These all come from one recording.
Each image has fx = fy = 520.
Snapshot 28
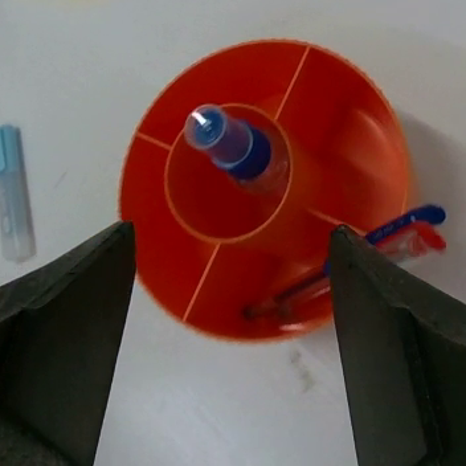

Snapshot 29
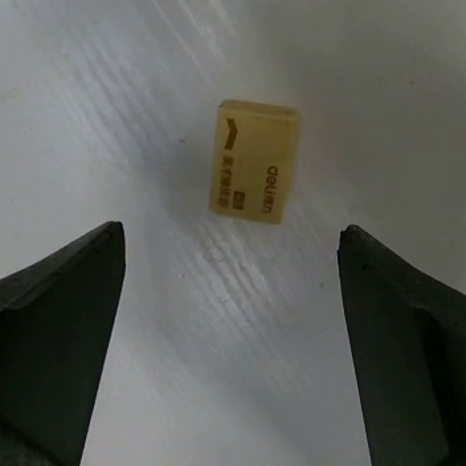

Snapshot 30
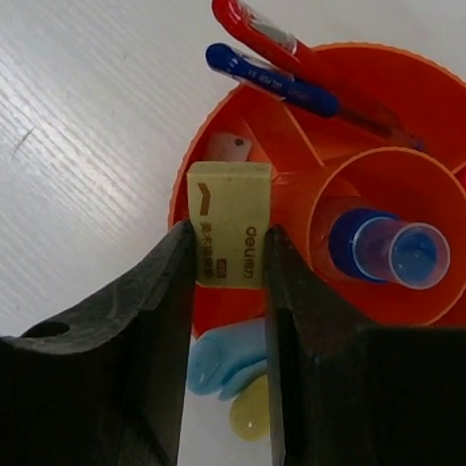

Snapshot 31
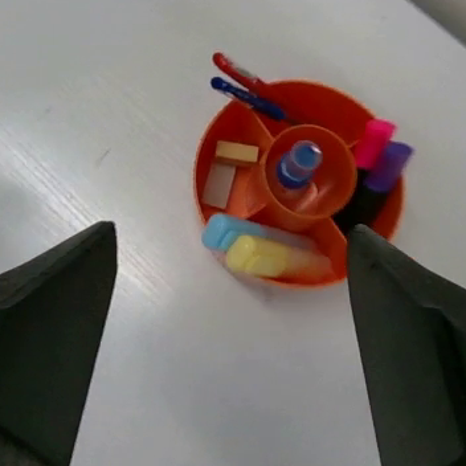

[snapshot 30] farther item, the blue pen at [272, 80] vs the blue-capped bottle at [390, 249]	the blue pen
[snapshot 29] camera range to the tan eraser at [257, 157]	143 millimetres
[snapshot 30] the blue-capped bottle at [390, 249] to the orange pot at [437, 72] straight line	101 millimetres
